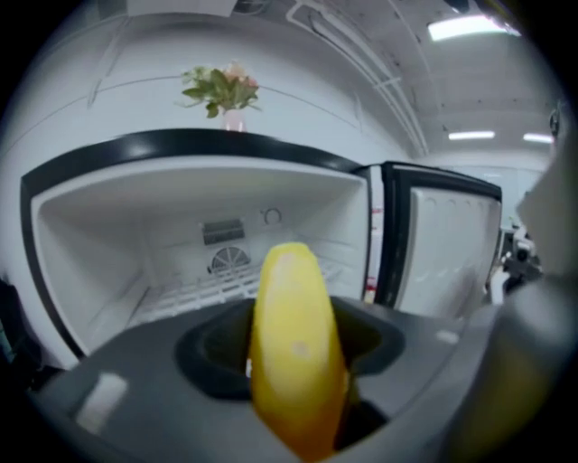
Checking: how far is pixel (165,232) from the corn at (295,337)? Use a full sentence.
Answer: The 3D distance between pixel (165,232) and the corn at (295,337) comes to 11.1 inches.
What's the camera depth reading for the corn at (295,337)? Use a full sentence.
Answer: As far as I can tell, the corn at (295,337) is 2.6 inches from the camera.
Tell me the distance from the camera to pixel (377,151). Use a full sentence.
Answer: The z-distance from the camera to pixel (377,151) is 67.2 inches.
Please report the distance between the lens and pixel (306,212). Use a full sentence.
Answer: From the viewpoint of this photo, pixel (306,212) is 12.1 inches away.
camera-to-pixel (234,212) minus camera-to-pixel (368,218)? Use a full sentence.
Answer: From the camera, pixel (234,212) is more distant than pixel (368,218) by 2.8 inches.
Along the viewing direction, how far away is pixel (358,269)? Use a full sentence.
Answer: Pixel (358,269) appears at a camera distance of 9.0 inches.
